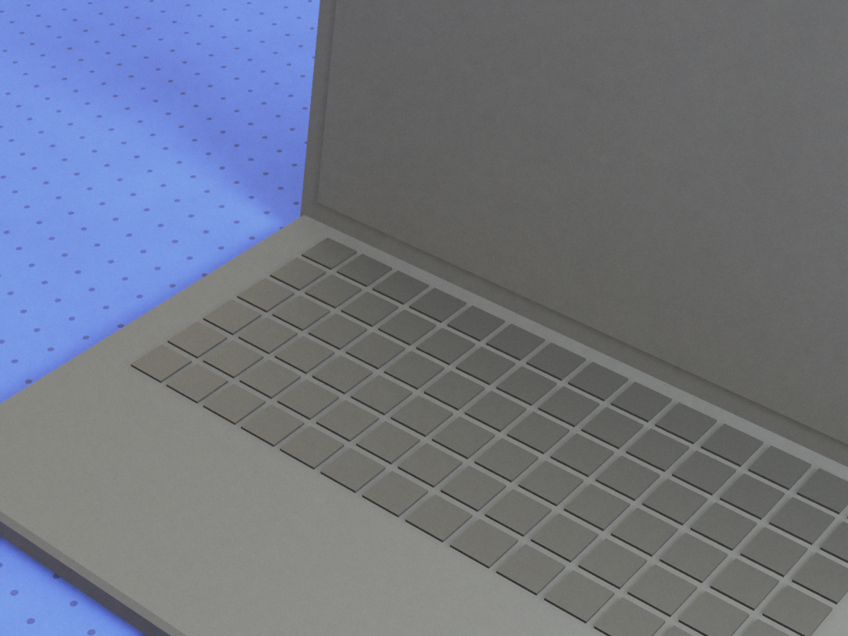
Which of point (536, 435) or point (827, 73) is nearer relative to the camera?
point (827, 73)

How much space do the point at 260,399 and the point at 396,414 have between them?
0.050m

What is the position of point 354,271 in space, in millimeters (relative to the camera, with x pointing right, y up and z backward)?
(-28, 19, -671)

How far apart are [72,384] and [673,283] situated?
22.3 cm

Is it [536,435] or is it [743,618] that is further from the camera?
[536,435]

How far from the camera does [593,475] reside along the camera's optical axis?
574mm

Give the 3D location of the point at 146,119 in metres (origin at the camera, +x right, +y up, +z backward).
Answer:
(-0.133, 0.095, -0.795)

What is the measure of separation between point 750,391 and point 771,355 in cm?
1.7

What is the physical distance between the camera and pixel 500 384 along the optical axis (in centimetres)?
61.3

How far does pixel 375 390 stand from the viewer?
1.999ft

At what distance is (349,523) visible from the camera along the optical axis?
55.3cm

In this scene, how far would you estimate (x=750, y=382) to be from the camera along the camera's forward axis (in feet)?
1.941

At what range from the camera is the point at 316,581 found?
0.532 m

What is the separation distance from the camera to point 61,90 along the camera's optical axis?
0.819m

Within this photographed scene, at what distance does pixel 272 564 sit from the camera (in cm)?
53.8

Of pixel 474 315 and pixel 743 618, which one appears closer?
pixel 743 618

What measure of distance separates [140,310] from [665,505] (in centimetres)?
23.4
